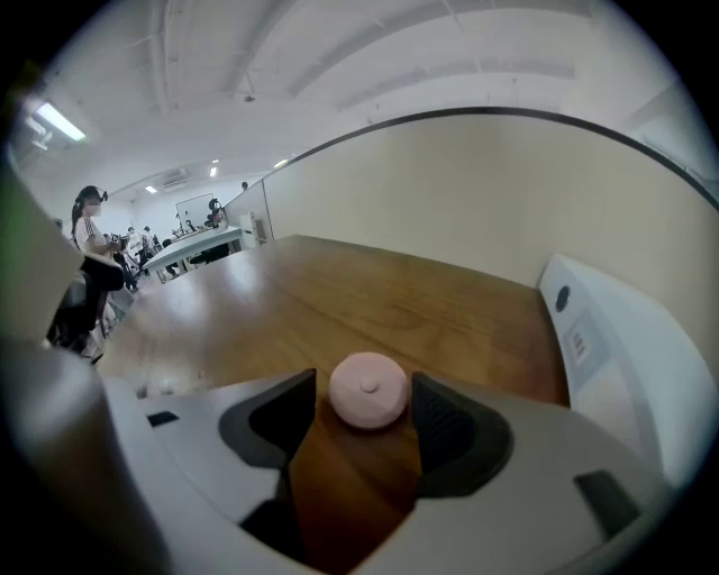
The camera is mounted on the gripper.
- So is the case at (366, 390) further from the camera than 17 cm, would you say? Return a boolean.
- False
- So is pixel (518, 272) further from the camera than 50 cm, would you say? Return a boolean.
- False
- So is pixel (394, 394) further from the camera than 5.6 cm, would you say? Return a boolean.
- True
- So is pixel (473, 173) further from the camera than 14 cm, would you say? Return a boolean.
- True
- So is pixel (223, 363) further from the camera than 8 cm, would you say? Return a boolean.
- True
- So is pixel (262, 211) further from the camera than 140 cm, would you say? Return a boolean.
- False
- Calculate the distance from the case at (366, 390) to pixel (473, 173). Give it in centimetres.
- Around 31.0 cm.
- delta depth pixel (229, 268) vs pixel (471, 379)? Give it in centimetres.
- 24.4 cm.
